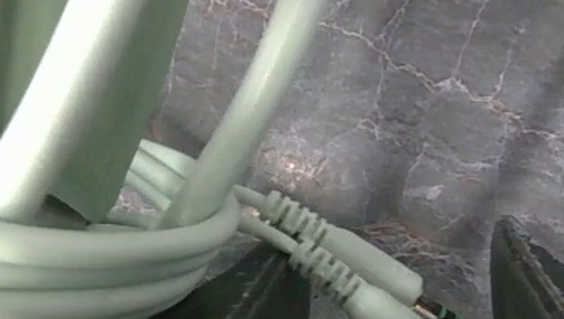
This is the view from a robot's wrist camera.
The surface at x=102, y=176 and the surface at x=88, y=299 are 1.8 cm apart.
The surface at x=178, y=316 and the surface at x=243, y=196 are 4.5 cm apart.
The surface at x=95, y=66 and the surface at x=211, y=294 are 3.7 cm apart.
The range from the camera to the surface at x=243, y=196 is 13.8 cm.
For the surface at x=95, y=66 versus the surface at x=102, y=176, closer to the camera is the surface at x=95, y=66.
